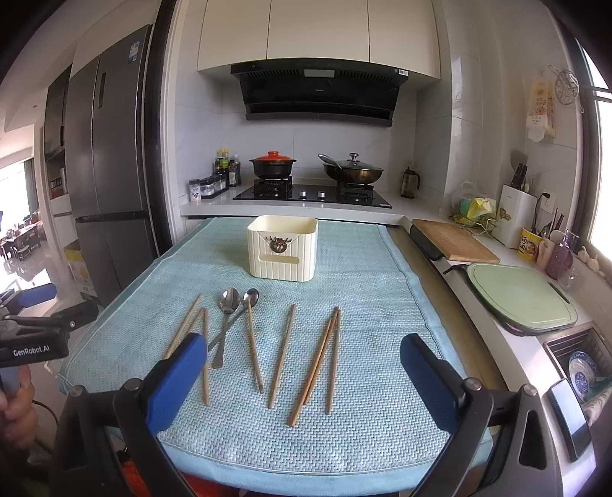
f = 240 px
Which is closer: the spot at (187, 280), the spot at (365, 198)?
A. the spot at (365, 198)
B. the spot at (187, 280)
B
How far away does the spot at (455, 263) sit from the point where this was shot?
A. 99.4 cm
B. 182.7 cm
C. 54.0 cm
C
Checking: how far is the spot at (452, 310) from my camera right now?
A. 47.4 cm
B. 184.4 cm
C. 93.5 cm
A
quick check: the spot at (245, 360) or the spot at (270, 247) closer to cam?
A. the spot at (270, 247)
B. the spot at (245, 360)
B
